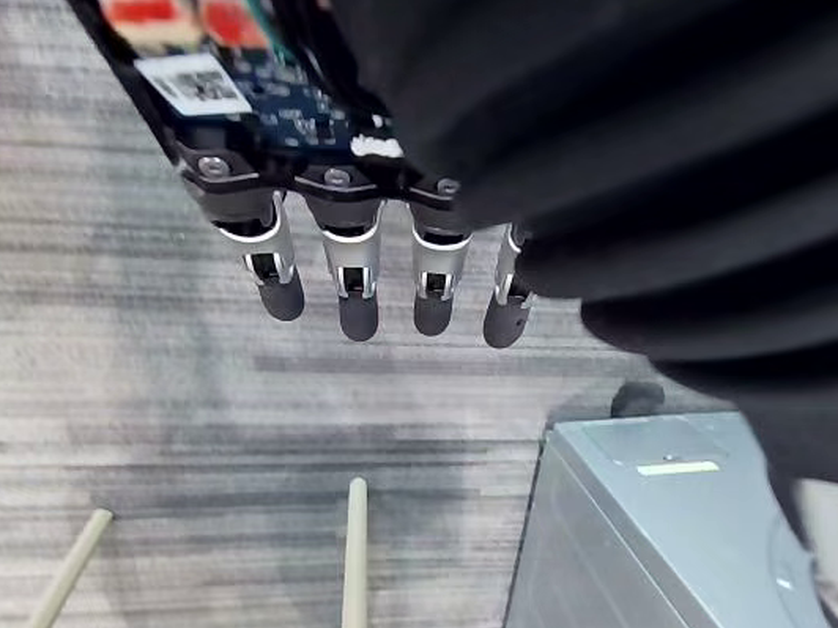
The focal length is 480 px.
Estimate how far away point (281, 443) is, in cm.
65.2
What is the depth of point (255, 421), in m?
0.629
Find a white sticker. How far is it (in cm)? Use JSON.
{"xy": [192, 82], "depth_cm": 8.1}
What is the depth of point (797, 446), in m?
0.077
